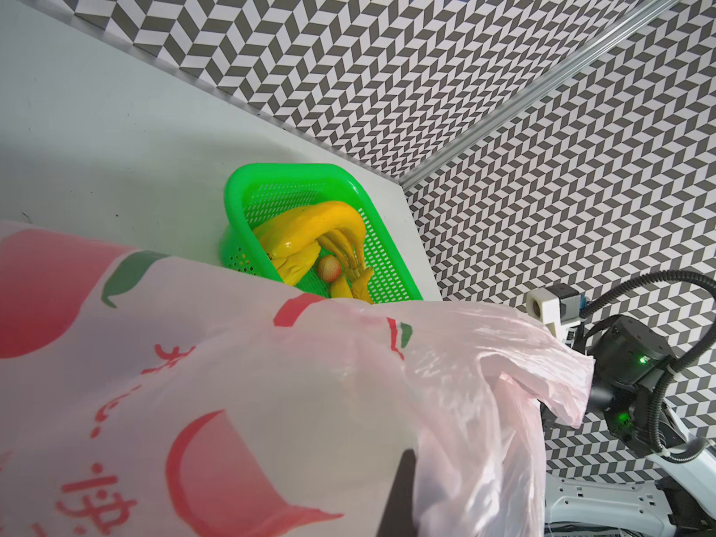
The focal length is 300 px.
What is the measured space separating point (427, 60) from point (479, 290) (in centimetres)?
53.3

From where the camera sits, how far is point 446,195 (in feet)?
2.871

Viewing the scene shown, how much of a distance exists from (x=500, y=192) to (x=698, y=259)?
0.445 meters

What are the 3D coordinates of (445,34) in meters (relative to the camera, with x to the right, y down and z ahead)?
(0.160, -0.385, 0.544)

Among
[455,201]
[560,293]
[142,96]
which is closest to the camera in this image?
[560,293]

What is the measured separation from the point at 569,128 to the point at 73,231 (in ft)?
2.912

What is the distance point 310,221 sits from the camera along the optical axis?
0.391 m

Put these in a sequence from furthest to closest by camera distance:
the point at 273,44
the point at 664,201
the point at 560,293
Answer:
the point at 664,201, the point at 273,44, the point at 560,293

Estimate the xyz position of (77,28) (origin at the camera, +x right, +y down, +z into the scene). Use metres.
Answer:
(-0.297, -0.240, 0.411)

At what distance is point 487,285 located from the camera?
31.68 inches

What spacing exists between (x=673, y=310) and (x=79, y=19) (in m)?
1.060

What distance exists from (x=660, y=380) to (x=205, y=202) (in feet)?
1.859

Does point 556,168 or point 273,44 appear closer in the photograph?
point 273,44

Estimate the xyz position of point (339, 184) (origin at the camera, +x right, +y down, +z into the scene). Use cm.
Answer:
(-2.1, -11.9, 49.0)

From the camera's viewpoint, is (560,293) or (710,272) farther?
(710,272)

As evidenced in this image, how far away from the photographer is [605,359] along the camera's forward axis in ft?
0.976

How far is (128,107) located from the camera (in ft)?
1.348

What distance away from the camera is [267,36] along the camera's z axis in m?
0.484

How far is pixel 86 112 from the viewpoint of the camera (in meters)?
0.374

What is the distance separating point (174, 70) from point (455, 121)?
0.584 m

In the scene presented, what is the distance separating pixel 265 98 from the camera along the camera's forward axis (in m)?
0.570

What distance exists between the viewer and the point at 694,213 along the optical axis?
1.747ft

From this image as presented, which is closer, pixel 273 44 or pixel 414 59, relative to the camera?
pixel 273 44
